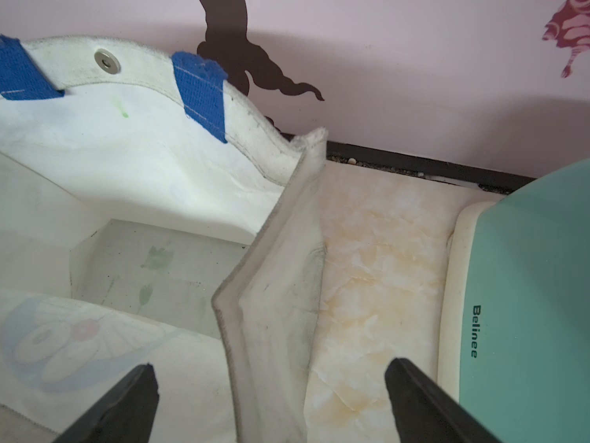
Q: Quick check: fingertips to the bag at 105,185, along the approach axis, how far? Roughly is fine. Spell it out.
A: twenty-one centimetres
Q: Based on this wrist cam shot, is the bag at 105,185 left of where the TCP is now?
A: yes
